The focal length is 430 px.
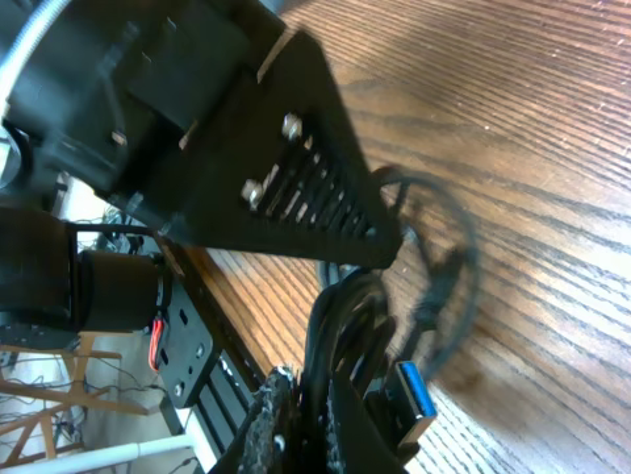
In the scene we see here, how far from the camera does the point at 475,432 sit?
0.634ft

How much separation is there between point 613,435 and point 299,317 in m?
0.176

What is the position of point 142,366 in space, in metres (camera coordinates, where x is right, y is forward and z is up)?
(-0.840, 2.082, -0.629)

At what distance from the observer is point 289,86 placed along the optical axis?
4.61 inches

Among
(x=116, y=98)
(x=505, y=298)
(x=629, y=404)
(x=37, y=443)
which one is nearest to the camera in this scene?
(x=116, y=98)

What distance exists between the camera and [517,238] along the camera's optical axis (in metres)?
0.192

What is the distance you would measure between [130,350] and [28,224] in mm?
2131

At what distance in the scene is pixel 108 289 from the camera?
1.036ft

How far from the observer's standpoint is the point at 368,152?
0.259 meters

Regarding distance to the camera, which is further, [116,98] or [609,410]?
[609,410]

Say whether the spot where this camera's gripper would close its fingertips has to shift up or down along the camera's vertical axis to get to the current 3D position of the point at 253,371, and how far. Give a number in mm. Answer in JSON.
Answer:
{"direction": "down", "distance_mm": 60}

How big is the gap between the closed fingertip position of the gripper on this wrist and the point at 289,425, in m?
0.026

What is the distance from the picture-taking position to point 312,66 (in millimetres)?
120

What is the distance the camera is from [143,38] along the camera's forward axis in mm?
96

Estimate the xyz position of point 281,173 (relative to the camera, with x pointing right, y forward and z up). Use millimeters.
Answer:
(-10, 122, 18)

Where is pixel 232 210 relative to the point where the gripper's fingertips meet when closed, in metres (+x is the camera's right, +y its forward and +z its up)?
(-0.023, 0.018, 0.042)

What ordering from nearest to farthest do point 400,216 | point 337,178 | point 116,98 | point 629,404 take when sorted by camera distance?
point 116,98 < point 337,178 < point 629,404 < point 400,216

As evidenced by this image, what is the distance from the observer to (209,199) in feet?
0.358

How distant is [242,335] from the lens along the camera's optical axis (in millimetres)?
321

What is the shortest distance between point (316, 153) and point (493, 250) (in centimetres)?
11.3

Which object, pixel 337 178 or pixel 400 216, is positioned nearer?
pixel 337 178

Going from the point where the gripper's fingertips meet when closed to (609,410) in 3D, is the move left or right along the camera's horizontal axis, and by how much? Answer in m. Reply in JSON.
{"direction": "right", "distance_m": 0.111}

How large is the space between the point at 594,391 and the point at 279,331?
0.187 meters

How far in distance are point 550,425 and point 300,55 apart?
6.75 inches

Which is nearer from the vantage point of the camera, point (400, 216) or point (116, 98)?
point (116, 98)

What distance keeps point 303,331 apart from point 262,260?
0.220ft

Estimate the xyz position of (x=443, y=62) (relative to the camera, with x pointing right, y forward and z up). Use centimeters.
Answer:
(7.0, 23.1, 9.5)
